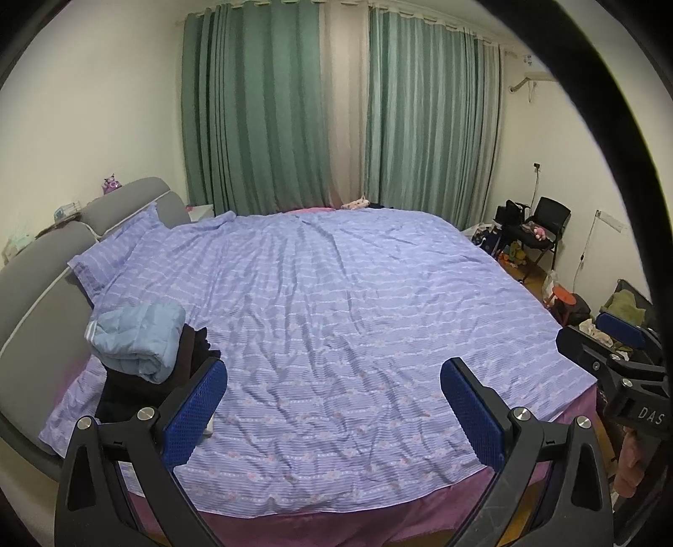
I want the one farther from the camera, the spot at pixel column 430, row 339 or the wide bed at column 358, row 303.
wide bed at column 358, row 303
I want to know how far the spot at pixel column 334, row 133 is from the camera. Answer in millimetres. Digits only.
2031
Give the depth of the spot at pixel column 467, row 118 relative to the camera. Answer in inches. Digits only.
78.3
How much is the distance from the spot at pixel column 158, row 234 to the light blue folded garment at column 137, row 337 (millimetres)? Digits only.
872
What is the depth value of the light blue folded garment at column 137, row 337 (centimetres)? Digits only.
37.6
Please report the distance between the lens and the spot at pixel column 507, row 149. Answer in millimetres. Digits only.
2166
